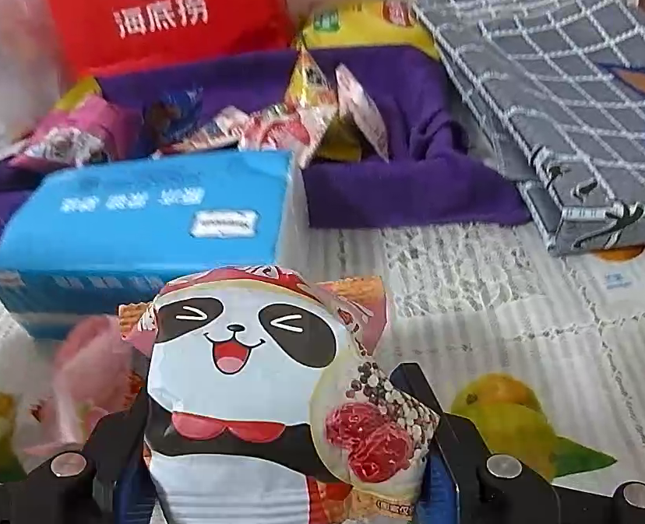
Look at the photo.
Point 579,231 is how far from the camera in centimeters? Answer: ~22.0 centimeters
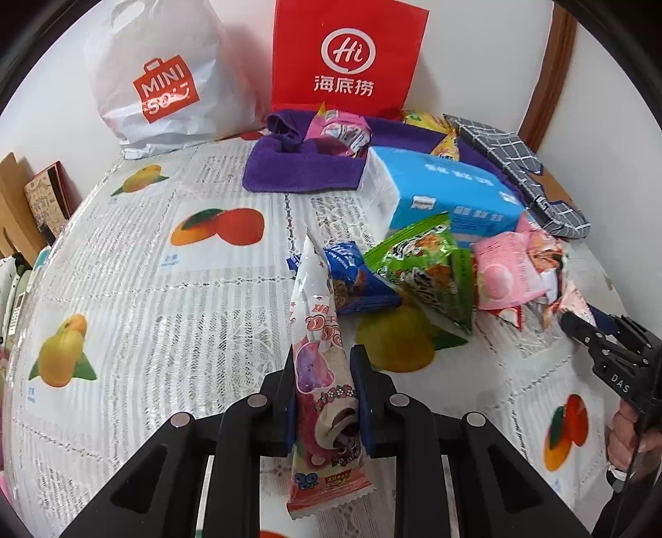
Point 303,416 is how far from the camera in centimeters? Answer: ~7.7 centimeters
